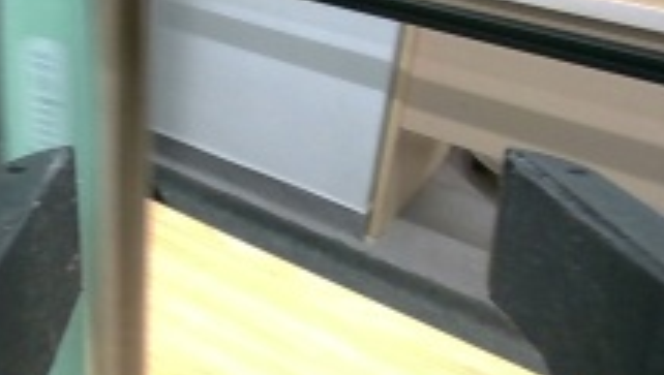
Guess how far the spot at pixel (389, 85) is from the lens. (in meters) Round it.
1.59
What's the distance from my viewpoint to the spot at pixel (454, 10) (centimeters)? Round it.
114
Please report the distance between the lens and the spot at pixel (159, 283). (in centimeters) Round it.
62
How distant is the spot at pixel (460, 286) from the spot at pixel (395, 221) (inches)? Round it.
11
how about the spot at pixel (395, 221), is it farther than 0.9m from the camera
Yes.
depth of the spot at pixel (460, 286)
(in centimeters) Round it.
169
